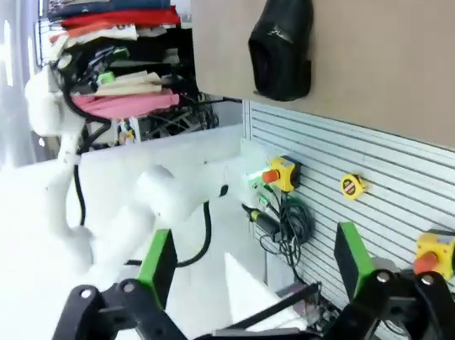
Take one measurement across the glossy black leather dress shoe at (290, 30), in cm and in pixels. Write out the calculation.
True size: about 10.2 cm
Edge pixels: (254, 29), (311, 31)
Apparent size = sqrt((311 - 254)^2 + (31 - 29)^2) = 57 px
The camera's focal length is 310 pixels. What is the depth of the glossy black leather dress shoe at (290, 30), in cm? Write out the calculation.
Depth = focal length * true size / apparent size = 310 * 10.2 / 57 = 55.5 cm
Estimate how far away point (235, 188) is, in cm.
92.5
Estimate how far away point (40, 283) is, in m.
1.202
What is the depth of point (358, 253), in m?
0.110
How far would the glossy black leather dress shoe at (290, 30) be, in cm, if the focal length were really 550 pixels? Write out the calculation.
Depth = focal length * true size / apparent size = 550 * 10.2 / 57 = 98.4 cm
